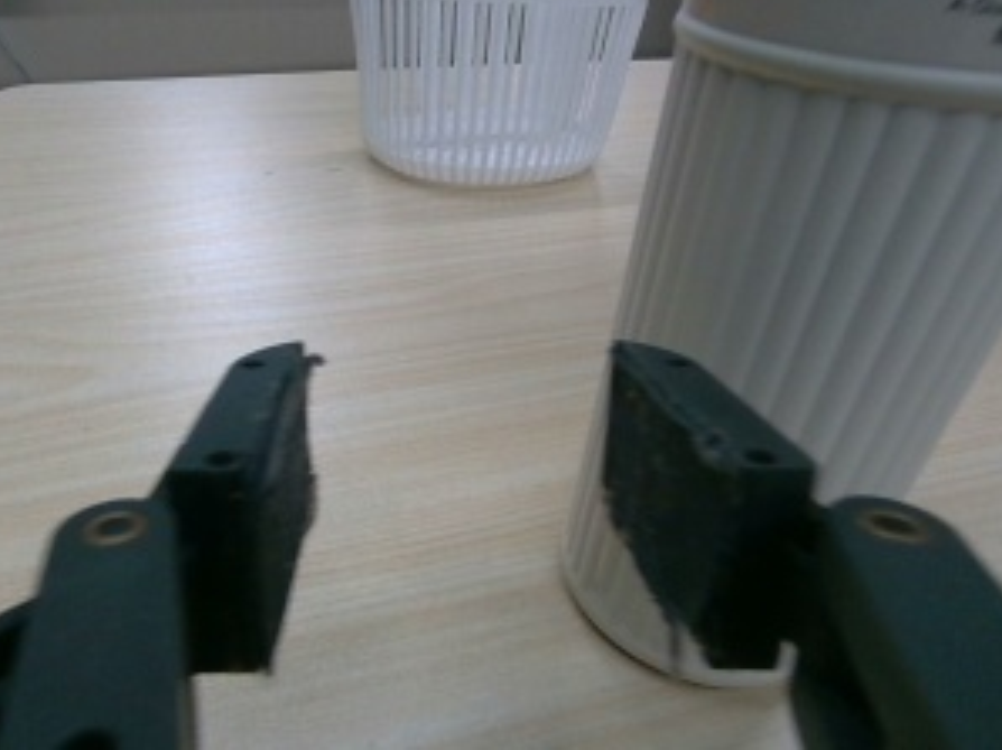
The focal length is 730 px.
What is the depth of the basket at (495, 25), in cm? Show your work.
Real span ~ 12.2 cm
Opposite edges: (358, 63), (627, 63)
Span in pixels = 627 - 358 = 269 px
Distance from the camera = focal length * real span / span in pixels = 730 * 12.2 / 269 = 33.1 cm
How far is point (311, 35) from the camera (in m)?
1.579
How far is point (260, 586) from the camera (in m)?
0.073
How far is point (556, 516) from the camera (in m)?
0.183
